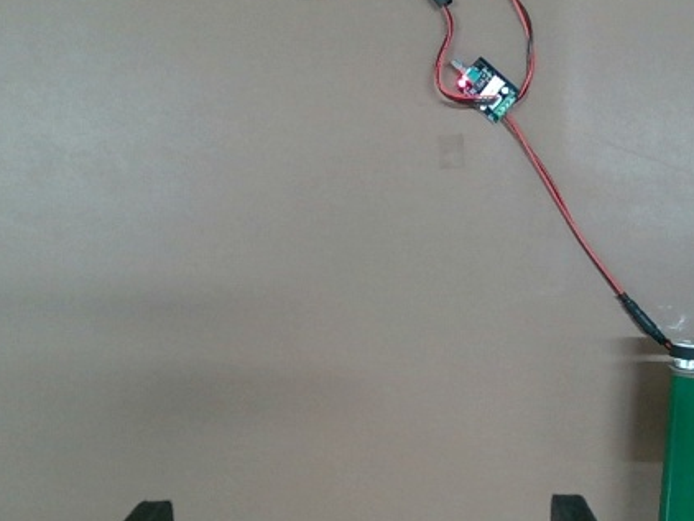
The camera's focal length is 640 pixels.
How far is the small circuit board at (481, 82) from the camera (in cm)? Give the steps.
Real span ≈ 5.1 cm
Edges: (466, 67), (508, 109)
Apparent span = √((508 − 466)² + (109 − 67)²) = 59 px
Distance = focal length × real span ÷ apparent span = 640 × 5.1 ÷ 59 = 55.3 cm
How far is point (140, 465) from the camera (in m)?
0.60
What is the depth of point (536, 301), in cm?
57.9
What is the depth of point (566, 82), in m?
0.56
